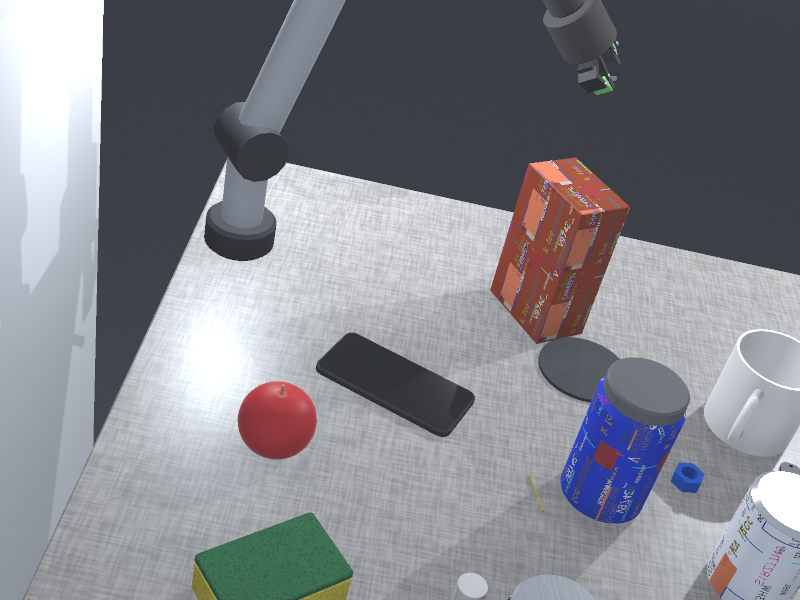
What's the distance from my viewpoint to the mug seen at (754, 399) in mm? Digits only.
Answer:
1022
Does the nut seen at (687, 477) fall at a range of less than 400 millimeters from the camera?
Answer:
Nope
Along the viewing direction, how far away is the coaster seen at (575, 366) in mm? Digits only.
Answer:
1129
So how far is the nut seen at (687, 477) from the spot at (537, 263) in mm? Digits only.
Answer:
263
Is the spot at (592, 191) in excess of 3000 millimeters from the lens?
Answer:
Nope
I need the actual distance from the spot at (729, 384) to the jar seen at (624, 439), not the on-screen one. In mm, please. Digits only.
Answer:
217
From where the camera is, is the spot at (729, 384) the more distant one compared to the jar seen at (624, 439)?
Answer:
Yep
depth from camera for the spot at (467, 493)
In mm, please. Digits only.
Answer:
965
